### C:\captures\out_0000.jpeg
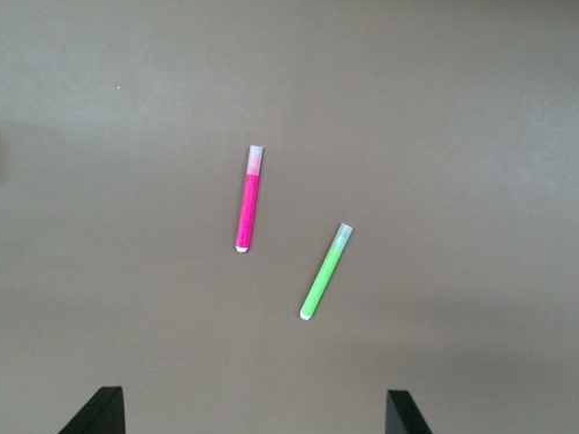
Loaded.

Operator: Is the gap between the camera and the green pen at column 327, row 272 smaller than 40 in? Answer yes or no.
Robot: Yes
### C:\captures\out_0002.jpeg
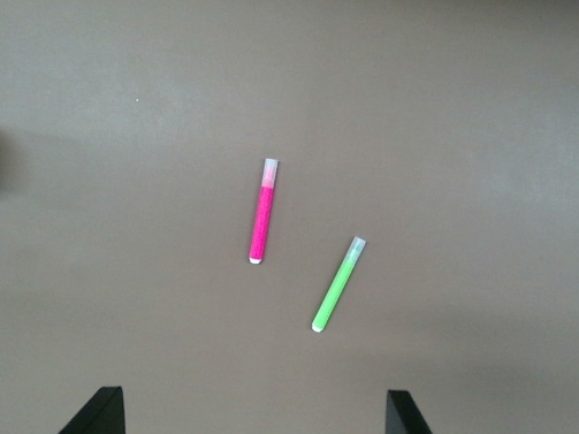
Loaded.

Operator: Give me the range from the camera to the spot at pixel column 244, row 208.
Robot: 22.3 in
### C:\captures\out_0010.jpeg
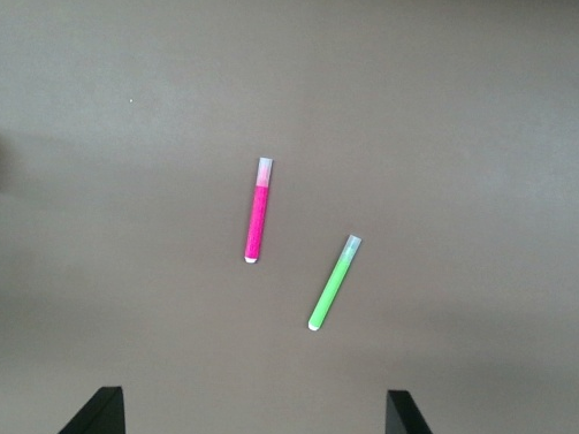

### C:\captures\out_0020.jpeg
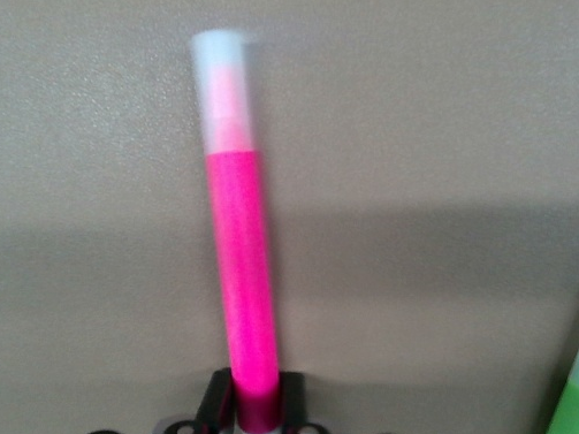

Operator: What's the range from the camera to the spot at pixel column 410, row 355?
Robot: 5.8 in
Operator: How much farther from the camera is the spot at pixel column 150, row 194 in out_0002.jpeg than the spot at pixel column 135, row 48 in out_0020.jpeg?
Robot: 16.7 in
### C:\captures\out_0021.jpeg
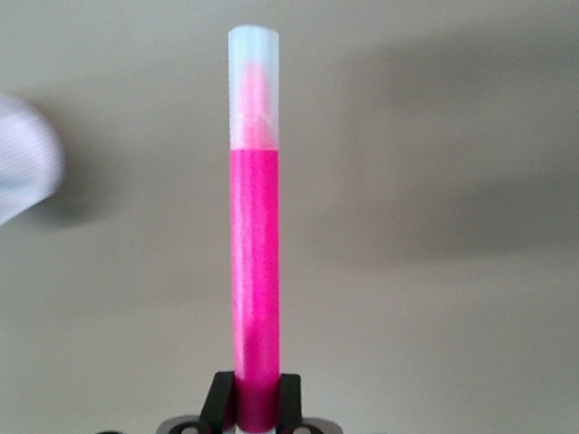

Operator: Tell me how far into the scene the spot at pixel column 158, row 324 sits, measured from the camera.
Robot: 14.1 in
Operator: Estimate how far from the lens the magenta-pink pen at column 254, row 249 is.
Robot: 5.7 in
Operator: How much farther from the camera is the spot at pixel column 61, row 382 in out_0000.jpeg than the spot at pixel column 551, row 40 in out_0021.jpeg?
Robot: 13.9 in
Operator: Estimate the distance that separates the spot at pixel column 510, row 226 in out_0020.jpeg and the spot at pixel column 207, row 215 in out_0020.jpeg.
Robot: 3.9 in
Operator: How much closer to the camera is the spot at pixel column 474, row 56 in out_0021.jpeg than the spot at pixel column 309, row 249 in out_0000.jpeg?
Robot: 12.7 in
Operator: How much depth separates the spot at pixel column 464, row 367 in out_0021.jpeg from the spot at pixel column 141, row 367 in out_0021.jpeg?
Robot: 2.1 in
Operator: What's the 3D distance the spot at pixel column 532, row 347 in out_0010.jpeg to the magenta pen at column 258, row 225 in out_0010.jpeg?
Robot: 15.3 in
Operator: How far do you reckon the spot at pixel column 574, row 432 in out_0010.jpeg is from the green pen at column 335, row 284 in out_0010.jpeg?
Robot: 14.9 in
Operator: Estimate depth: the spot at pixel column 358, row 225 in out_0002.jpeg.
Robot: 22.1 in
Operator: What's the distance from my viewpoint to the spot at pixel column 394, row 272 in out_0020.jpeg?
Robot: 5.7 in
